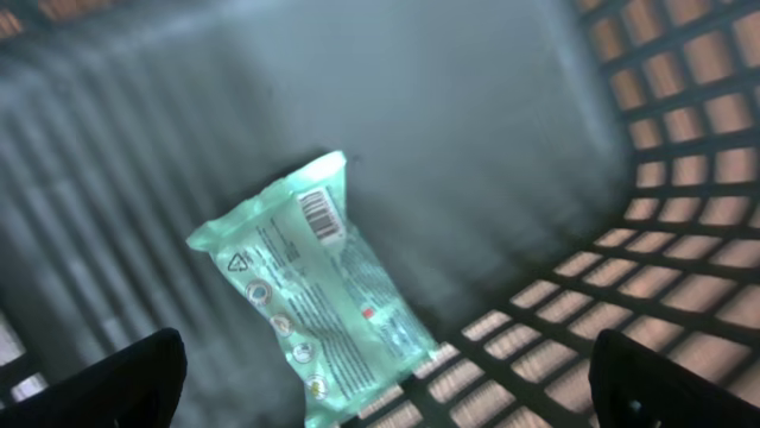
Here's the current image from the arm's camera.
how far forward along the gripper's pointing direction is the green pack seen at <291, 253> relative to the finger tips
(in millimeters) 94 mm.
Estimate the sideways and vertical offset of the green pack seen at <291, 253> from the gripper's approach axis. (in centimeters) Left: 4.5 cm, down: 3.0 cm.
